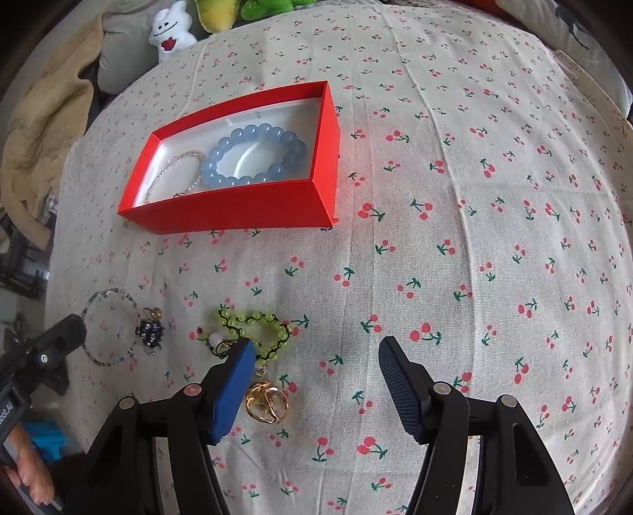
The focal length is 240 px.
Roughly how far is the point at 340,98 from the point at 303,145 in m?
0.10

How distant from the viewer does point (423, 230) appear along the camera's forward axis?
0.14 metres

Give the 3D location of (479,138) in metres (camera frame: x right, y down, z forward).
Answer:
(0.138, -0.120, 0.149)

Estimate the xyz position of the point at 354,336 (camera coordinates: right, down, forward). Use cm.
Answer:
(2.2, 3.4, 13.9)

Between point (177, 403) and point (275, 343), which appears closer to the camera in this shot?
point (177, 403)

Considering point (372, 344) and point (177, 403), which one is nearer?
point (177, 403)

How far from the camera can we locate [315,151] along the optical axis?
114 mm

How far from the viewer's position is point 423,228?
0.478 feet

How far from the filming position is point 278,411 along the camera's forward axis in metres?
0.14

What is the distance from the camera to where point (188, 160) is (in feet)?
0.55

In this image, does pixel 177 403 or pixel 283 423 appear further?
pixel 283 423

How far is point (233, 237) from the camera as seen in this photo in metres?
0.18

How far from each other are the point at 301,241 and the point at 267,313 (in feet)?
0.17

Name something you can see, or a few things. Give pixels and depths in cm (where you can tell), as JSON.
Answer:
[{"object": "green-bead bracelet", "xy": [108, 329]}, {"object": "dark charm", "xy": [149, 335], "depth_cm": 16.7}, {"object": "red box", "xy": [237, 209], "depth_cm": 14.6}, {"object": "beige blanket", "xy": [43, 126]}, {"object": "blue bead bracelet", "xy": [253, 157]}, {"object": "yellow-green bracelet", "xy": [257, 329]}]

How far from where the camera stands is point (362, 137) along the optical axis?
17.3cm

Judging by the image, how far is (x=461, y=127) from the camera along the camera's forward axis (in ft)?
0.51

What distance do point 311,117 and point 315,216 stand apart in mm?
72

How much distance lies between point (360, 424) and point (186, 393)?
101 mm
